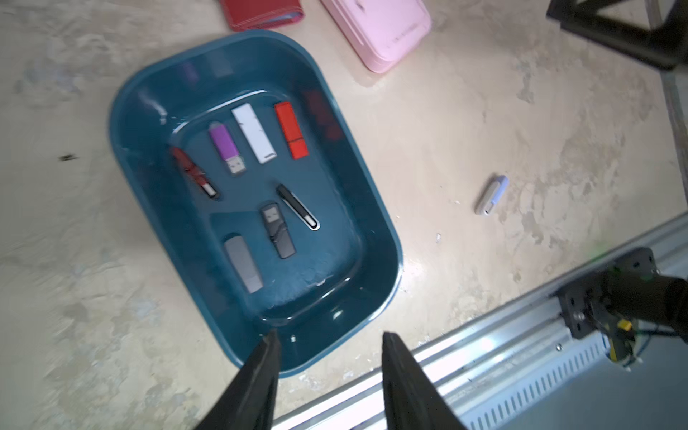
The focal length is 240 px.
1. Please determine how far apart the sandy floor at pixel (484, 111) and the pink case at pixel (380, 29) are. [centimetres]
17.7 cm
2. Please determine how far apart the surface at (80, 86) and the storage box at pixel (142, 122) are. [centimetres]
9.4 cm
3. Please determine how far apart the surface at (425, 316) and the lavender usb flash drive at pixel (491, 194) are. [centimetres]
16.8 cm
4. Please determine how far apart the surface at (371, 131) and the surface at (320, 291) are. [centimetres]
17.9 cm
